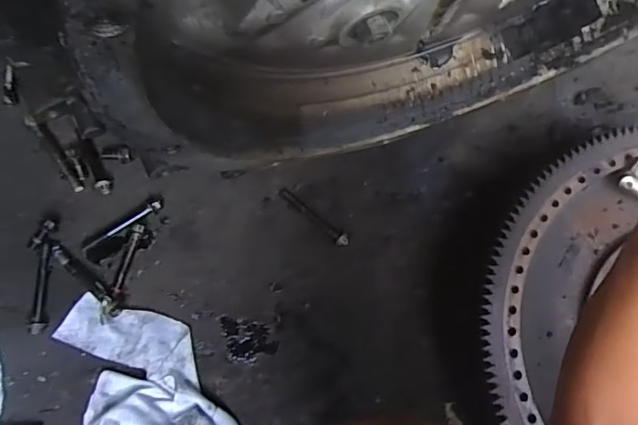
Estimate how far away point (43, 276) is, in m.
0.593
